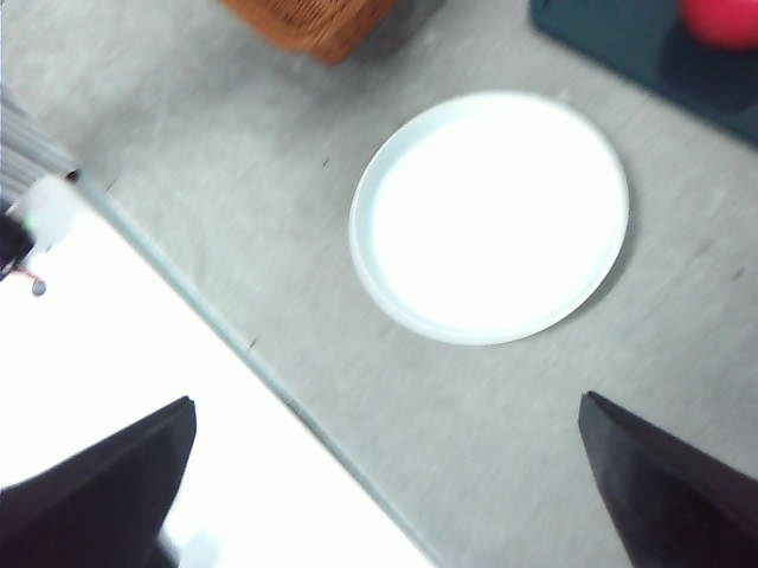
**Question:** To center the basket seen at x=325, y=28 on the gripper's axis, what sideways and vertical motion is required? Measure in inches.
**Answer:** Left 1.8 inches / up 4.1 inches.

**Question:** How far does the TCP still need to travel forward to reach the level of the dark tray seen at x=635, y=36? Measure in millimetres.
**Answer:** 317 millimetres.

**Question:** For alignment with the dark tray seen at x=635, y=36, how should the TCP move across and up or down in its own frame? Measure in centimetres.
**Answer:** Right 17.6 centimetres / up 9.8 centimetres.

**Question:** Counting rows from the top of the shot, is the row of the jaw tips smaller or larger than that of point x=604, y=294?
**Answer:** Larger.

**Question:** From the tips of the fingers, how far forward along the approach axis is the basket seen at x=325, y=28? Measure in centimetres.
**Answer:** 32.6 centimetres.

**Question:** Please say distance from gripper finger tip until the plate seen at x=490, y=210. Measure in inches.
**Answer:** 10.9 inches.

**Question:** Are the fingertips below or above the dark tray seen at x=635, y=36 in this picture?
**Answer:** Below.

